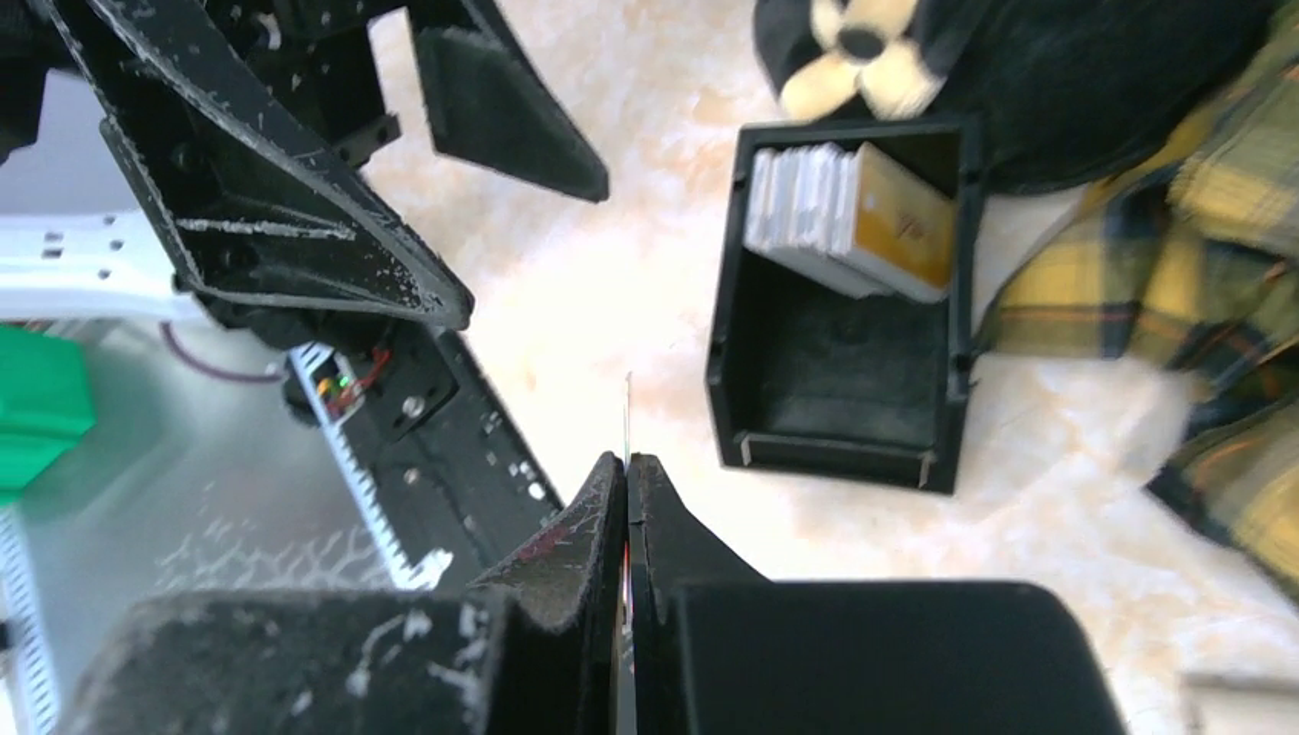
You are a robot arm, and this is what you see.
Along its longest axis, the black tray @ <837, 371> measures 18 cm.
Measured across, the black tray @ <837, 371> comes to 12 cm.
The range from the camera to the black tray @ <837, 371> is 39 cm.
